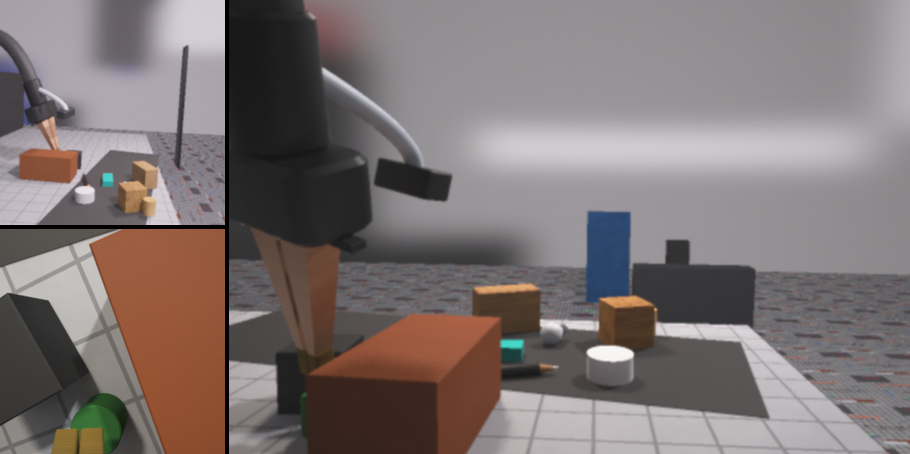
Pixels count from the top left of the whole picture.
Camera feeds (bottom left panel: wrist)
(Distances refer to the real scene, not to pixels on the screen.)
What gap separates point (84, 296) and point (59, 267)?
2.4 centimetres

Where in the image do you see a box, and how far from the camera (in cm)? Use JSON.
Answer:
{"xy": [195, 334], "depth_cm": 10.1}

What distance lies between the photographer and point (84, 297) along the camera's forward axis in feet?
0.59

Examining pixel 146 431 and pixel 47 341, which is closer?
pixel 47 341

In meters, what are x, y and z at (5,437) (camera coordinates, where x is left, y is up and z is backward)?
(0.072, -0.065, -0.196)

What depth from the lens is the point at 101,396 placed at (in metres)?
0.17

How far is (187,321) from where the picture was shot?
0.10m

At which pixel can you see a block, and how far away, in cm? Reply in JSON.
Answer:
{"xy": [9, 360], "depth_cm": 13.5}

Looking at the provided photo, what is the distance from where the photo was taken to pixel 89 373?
183 millimetres

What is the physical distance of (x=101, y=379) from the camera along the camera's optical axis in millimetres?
182

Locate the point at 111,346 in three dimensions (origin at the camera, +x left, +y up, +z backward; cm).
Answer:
(0.1, -0.3, -17.9)

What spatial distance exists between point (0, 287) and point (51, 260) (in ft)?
0.13

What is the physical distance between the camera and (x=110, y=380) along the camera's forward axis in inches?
7.12

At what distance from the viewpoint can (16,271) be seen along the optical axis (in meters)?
0.19

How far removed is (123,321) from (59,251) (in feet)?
0.32

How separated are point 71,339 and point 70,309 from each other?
0.02 m

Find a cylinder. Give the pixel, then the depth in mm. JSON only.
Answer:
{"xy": [104, 417], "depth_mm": 153}

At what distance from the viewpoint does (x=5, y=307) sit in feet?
0.44

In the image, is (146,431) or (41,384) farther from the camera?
(146,431)
